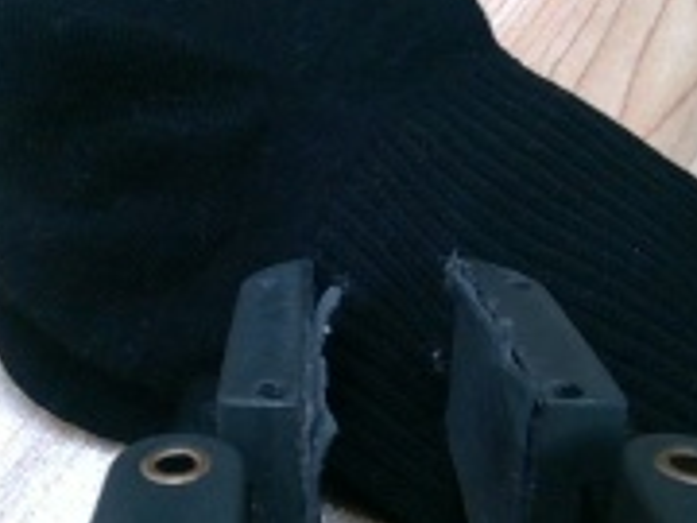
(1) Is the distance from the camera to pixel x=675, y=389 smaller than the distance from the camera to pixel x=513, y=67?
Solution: Yes
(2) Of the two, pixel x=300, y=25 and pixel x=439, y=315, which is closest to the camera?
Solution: Pixel x=439, y=315
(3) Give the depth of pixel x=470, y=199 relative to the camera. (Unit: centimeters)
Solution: 11.5 centimetres
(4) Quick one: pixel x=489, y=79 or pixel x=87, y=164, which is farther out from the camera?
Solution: Pixel x=489, y=79
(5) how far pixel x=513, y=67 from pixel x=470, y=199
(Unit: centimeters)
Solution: 3.3 centimetres
